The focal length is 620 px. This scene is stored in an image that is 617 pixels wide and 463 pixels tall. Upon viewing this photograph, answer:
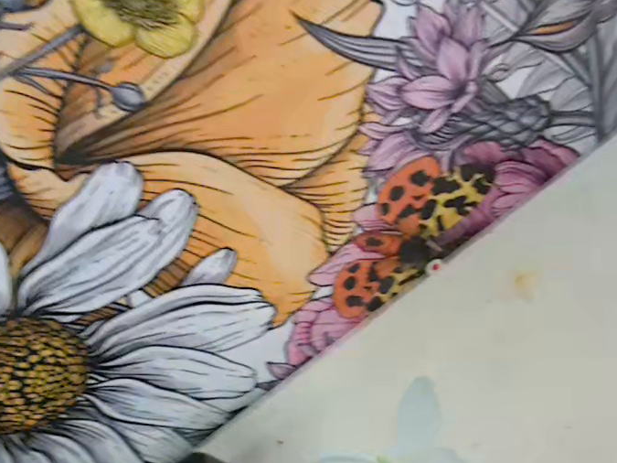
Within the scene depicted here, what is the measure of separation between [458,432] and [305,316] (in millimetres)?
156

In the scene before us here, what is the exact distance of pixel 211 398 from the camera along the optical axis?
19.46 inches

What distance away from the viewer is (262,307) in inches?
17.93

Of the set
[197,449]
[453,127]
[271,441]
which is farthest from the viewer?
[197,449]

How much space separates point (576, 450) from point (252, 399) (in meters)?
0.278

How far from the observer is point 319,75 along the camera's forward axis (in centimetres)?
37.1

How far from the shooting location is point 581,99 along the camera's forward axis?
0.419 metres

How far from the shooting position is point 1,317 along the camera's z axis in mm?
414

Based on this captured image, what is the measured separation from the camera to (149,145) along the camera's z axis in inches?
14.70

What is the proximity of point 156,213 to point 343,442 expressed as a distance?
0.182m

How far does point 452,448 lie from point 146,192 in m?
0.232

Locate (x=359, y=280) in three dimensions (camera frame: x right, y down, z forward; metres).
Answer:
(0.041, 0.037, 0.462)

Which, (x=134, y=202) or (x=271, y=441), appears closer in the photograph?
(x=134, y=202)

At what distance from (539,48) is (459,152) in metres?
0.081

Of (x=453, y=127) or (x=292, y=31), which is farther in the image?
(x=453, y=127)

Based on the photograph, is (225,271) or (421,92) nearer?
(421,92)

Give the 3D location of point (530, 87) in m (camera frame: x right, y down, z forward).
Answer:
(0.151, -0.089, 0.405)

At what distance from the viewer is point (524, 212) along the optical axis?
422 millimetres

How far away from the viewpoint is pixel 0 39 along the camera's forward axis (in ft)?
1.089

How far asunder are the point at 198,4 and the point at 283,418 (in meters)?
0.264

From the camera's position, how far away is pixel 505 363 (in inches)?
14.27

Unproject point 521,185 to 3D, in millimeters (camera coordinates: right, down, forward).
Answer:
(162, -31, 448)

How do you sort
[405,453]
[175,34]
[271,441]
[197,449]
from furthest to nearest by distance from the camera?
[197,449] > [271,441] > [405,453] > [175,34]
